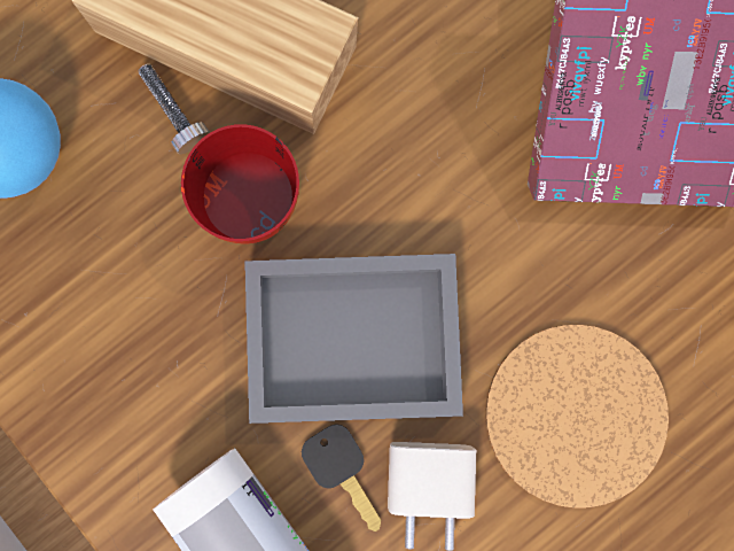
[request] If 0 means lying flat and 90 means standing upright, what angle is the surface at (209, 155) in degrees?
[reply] 84
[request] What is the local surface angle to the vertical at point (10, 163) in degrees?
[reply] 41
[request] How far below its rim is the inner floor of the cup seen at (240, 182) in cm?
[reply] 4
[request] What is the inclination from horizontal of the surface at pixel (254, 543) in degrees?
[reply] 24
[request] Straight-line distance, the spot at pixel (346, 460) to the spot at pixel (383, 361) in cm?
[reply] 5
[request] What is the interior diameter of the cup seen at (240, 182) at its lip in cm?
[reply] 5
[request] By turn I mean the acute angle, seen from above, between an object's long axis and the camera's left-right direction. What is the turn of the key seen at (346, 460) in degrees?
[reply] 58
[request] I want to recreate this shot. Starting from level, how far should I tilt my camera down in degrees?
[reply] 85
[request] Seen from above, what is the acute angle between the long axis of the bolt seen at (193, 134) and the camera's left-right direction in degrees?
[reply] 56
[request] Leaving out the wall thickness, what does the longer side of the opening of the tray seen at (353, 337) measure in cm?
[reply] 9
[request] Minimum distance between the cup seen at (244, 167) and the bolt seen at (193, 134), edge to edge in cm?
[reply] 1
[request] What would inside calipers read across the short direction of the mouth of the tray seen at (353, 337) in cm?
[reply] 6
